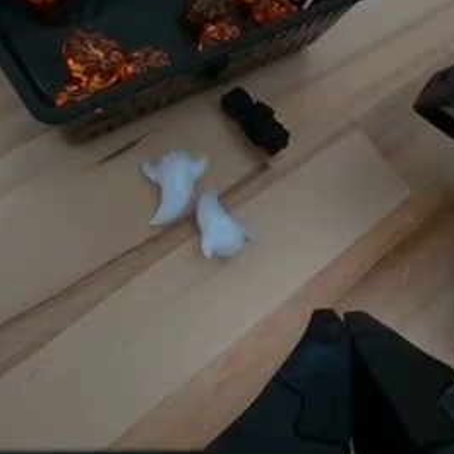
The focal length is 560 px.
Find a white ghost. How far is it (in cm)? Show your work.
Location: (175, 172)
Opposite edges: (173, 151), (181, 214)
Apparent size = √((181 − 173)² + (214 − 151)²) = 64 px
Actual size ≈ 2.7 cm
Distance = focal length × actual size ÷ apparent size = 560 × 2.7 ÷ 64 = 23.6 cm
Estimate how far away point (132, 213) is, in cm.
22.3
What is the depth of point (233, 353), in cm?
22.0
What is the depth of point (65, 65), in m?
0.232
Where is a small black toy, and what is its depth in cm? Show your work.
Location: (244, 110)
Opposite edges: (231, 91), (282, 149)
Apparent size = √((282 − 231)² + (149 − 91)²) = 77 px
Actual size ≈ 3.4 cm
Distance = focal length × actual size ÷ apparent size = 560 × 3.4 ÷ 77 = 24.7 cm
